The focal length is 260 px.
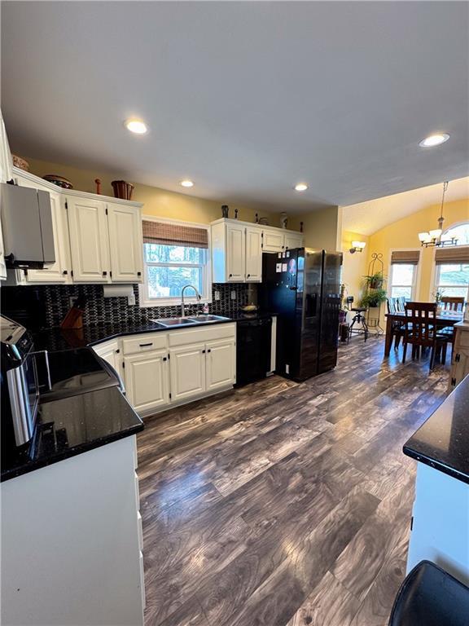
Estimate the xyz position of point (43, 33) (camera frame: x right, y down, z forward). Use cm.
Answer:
(-87, -127, 117)

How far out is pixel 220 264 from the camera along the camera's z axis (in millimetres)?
3449

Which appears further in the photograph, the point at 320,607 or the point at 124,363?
the point at 124,363

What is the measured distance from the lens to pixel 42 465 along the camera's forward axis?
72cm

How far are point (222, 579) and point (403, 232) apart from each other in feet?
24.7

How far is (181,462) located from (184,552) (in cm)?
66

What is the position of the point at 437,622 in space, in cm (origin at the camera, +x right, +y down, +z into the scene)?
(46, 71, 59)

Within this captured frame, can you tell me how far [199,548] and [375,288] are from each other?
692 centimetres

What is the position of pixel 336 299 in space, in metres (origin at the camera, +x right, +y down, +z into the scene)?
(1.52, -0.20, 3.83)

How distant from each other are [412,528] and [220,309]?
3137mm

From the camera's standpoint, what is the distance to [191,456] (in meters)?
2.04

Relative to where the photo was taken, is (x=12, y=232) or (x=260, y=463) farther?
(x=260, y=463)

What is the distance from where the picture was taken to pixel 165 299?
3277 mm

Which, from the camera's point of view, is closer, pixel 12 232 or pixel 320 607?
pixel 320 607

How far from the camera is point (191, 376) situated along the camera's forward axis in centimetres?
281

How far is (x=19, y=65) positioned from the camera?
1.34 meters

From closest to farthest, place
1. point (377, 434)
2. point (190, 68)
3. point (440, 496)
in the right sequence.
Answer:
point (440, 496)
point (190, 68)
point (377, 434)

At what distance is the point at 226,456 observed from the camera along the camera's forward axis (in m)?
2.05

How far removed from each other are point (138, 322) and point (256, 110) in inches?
90.5

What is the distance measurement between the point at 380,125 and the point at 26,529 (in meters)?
2.80

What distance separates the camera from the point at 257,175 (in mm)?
2771

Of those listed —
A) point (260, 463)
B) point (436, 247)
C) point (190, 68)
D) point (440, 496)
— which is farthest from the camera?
point (436, 247)

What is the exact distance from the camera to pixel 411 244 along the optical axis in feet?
20.9
